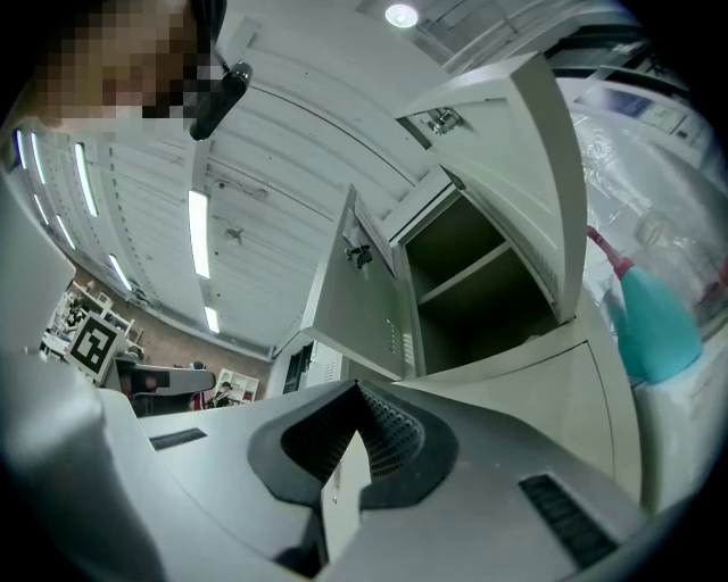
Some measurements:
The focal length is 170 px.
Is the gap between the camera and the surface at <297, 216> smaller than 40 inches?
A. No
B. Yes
A.
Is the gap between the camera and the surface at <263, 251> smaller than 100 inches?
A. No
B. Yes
B.
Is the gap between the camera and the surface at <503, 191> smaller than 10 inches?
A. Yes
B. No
A.
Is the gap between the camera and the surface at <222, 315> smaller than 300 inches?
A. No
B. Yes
B.
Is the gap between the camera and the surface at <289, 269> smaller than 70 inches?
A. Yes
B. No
B.
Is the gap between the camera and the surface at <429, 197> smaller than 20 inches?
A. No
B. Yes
A.
